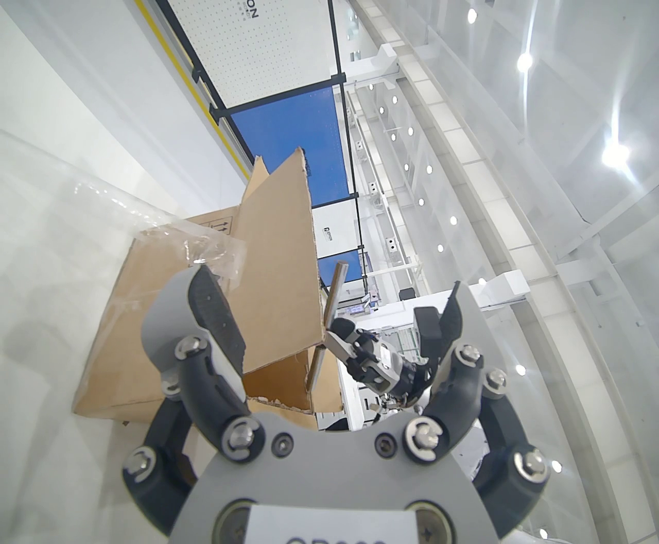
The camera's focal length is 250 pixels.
which one is more distant the spot at pixel [137, 335] or the spot at pixel [256, 57]
Answer: the spot at pixel [256, 57]
How far does the spot at pixel [203, 201] lie from the point of view of this shot?
Answer: 1.709 m
is the spot at pixel [238, 142] nearer to camera compared to the spot at pixel [99, 154]
Write 1 for yes and 0 for no.
Answer: 0
How far does the camera sit from the spot at pixel [310, 399]?
Answer: 0.463 m
Tell me the distance from the viewpoint to the spot at pixel [150, 379].
Answer: 0.213 m
